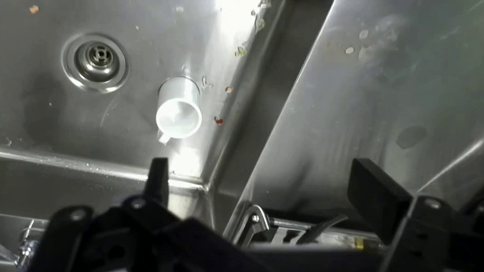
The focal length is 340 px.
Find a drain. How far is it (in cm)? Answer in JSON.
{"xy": [93, 57], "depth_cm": 64.5}
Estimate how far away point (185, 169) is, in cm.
78.9
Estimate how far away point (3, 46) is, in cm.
62.0
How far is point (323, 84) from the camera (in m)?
0.509
